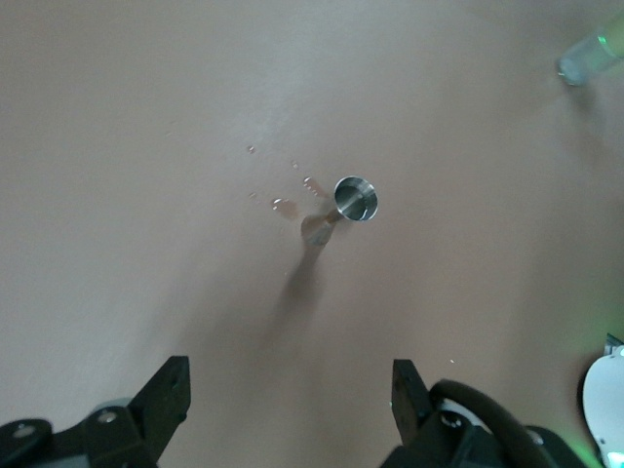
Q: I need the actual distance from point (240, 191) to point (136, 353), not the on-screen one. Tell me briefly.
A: Estimated: 211 mm.
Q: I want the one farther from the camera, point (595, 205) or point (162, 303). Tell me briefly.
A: It would be point (595, 205).
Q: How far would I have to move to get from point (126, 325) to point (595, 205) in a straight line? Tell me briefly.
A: Just about 777 mm.
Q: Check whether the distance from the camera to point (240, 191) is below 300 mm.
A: No.
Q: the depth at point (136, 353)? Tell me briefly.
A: Estimated at 380 mm.
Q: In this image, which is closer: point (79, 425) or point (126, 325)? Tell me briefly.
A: It looks like point (79, 425) is nearer.
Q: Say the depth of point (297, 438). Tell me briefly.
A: I'd estimate 413 mm.
